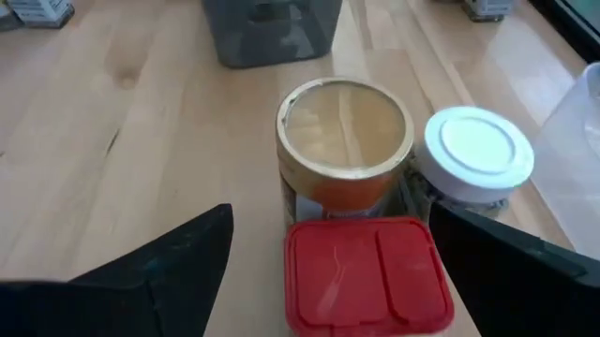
If the robot shifts sideways to the camera's left, does it go away from or toward the lid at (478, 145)? -> away from
Assuming x increases rightward, does the lid have a larger x-coordinate than the image's centre pixel? -> yes
